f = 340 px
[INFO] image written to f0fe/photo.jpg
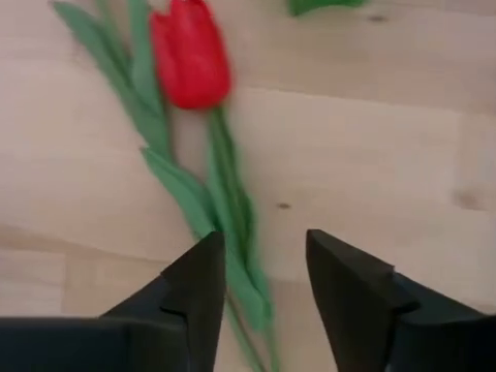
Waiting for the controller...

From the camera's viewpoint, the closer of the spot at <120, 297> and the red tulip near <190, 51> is the red tulip near <190, 51>.
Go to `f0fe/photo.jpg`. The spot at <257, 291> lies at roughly 163 mm from the camera.
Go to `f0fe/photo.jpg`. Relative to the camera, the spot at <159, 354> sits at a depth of 48 mm.
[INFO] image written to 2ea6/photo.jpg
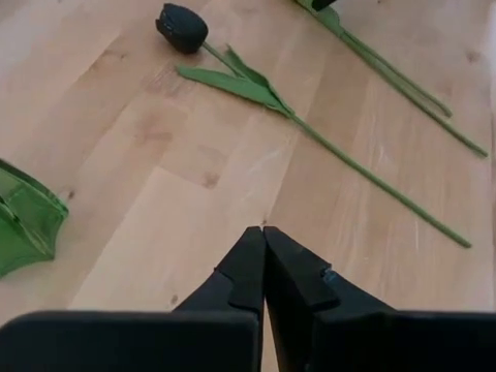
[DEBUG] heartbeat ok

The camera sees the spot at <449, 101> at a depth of 379 mm.
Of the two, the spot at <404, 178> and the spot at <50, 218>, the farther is the spot at <404, 178>.
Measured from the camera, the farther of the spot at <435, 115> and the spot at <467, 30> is the spot at <467, 30>.
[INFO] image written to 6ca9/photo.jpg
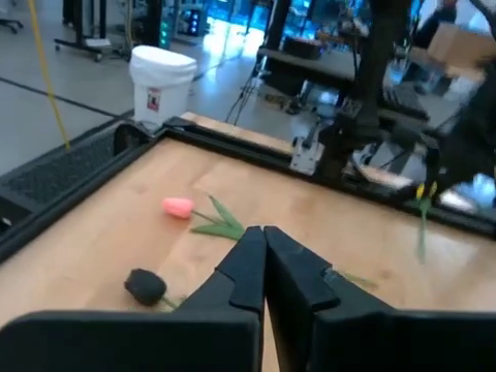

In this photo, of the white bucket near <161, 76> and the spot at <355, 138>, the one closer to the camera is the spot at <355, 138>.
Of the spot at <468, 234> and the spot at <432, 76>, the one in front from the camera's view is the spot at <468, 234>.
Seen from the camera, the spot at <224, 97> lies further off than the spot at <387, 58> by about 3193 mm.
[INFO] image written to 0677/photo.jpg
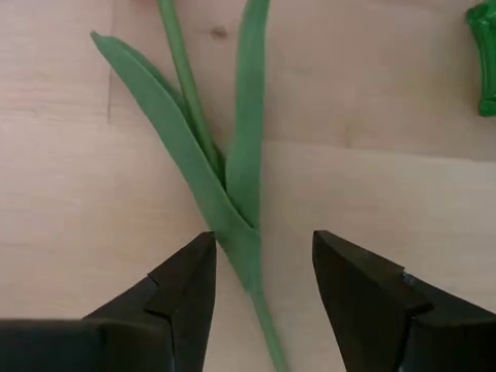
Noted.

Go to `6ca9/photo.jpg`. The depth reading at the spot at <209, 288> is 66 mm.
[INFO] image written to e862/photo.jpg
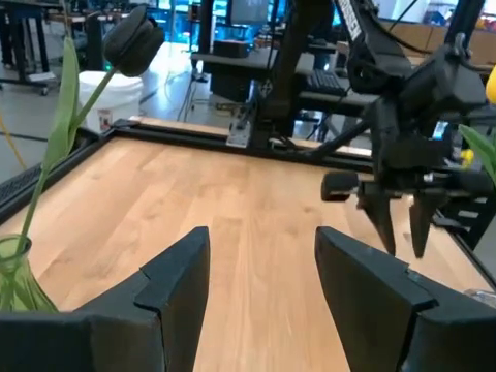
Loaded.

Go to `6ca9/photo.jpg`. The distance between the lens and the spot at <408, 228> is 663 mm.
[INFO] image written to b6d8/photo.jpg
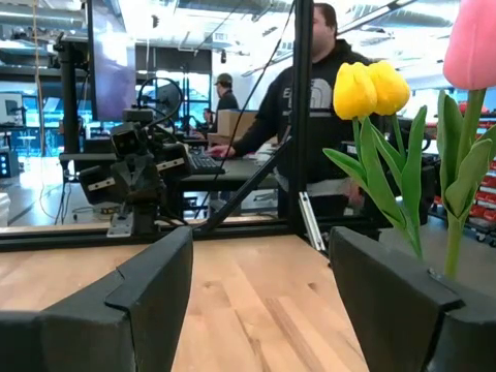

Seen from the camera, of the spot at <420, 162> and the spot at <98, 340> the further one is the spot at <420, 162>.
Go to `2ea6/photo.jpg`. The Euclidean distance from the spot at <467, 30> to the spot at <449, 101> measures 157 mm.
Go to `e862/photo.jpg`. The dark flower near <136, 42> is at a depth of 236 mm.
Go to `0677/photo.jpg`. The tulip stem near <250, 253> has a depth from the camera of 120 mm.
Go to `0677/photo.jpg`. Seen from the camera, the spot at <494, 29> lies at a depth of 111 mm.
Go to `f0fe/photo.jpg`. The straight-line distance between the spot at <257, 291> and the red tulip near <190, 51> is 113 mm.
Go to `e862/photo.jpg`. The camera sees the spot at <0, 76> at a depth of 4100 mm.
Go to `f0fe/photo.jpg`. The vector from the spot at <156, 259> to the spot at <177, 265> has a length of 96 mm.
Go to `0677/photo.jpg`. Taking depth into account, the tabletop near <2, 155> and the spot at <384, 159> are 134 mm apart.
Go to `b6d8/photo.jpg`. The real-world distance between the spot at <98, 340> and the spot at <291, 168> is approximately 794 mm.
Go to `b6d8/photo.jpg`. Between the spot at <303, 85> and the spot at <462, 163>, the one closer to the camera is the spot at <462, 163>.
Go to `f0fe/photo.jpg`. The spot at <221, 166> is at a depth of 161 mm.
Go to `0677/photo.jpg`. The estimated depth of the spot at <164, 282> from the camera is 68 mm.
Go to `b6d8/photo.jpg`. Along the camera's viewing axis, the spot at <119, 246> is 727 mm out.
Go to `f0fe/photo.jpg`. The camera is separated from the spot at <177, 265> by 77 mm.
